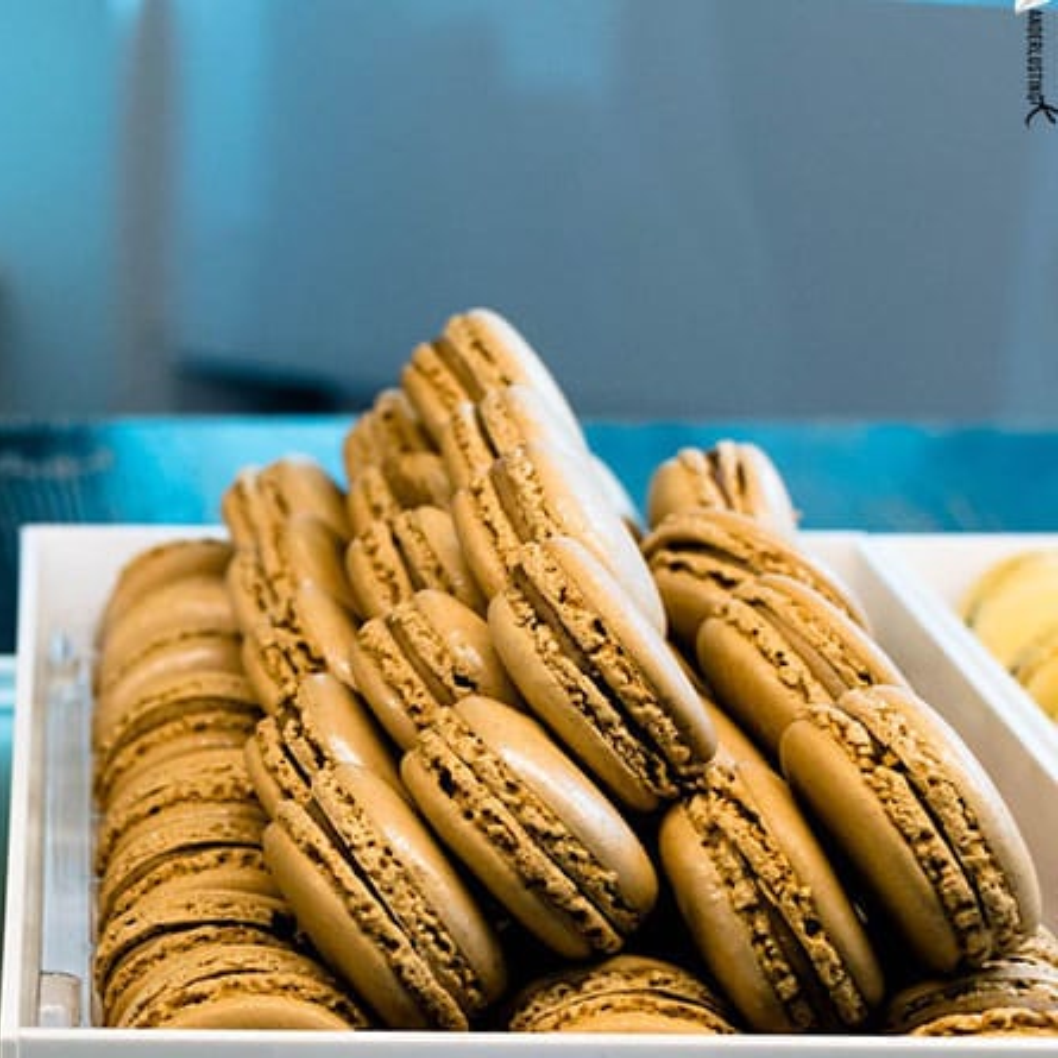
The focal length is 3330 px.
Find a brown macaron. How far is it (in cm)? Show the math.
Pixel: (916, 823)
Opposite edges: (828, 704), (1009, 949)
Apparent size = √((1009 − 828)² + (949 − 704)²) = 305 px
Real size ≈ 4.3 cm
Distance = focal length × real size / apparent size = 3330 × 4.3 / 305 = 46.9 cm
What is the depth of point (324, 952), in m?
0.480
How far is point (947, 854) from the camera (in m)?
0.467
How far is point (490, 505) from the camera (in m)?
0.517
